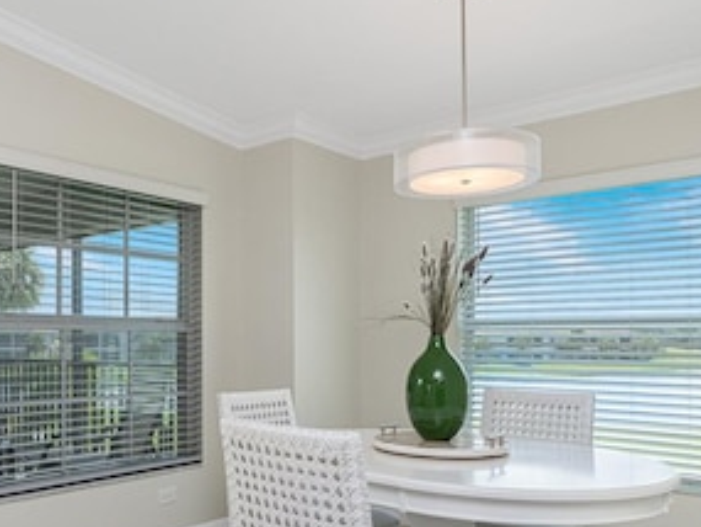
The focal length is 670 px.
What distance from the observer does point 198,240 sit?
4.01m

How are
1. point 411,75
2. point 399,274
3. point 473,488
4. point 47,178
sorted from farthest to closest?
point 399,274 > point 411,75 > point 47,178 > point 473,488

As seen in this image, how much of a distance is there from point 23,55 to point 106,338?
1.45 meters

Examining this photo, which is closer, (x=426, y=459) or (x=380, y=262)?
(x=426, y=459)

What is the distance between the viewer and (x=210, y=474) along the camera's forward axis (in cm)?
386

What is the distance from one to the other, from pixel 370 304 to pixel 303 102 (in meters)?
1.41

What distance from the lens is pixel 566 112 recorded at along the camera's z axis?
13.2 ft

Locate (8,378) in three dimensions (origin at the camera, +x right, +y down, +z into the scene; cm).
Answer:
(-162, 54, 290)

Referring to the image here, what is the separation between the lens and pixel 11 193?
9.73ft

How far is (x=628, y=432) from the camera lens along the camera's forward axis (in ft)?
12.1

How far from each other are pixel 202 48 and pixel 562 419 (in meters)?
2.41

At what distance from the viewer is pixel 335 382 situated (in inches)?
171

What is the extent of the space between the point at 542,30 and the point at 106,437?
2881 millimetres

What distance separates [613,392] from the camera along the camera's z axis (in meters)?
3.77

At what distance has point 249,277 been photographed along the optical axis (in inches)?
167

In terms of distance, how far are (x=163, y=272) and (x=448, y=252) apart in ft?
6.41

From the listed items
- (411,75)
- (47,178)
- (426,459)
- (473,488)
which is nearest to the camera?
(473,488)

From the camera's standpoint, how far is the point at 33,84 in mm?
3082

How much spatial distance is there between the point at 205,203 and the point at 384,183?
128 centimetres

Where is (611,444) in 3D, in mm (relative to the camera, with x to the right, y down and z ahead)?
(1337, 977, 3740)

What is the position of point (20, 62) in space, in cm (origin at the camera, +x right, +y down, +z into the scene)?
(-156, -94, 303)

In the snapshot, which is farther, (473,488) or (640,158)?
(640,158)
